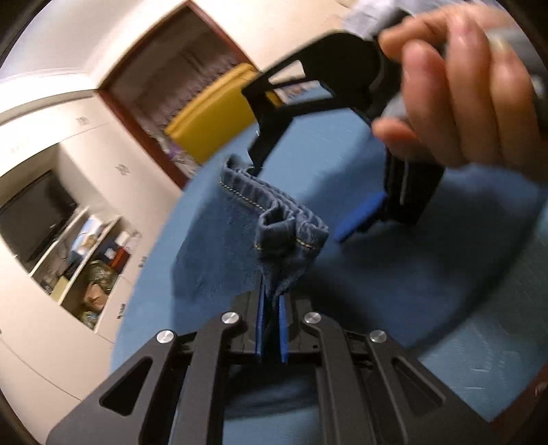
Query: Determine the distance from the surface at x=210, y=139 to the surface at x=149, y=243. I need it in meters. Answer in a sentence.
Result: My estimate is 1.07 m.
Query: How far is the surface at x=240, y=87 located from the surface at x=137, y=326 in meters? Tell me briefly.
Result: Estimated: 1.58 m.
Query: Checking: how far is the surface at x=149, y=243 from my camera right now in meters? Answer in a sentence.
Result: The depth is 1.69 m.
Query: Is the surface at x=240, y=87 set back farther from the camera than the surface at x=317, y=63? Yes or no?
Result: Yes
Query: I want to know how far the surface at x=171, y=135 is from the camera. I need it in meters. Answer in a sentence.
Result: I'd estimate 1.46 m.
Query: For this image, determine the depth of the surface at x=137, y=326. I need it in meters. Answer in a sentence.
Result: The camera is 0.40 m from the surface at x=137, y=326.
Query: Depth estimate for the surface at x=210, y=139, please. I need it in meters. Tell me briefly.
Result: Approximately 1.54 m.
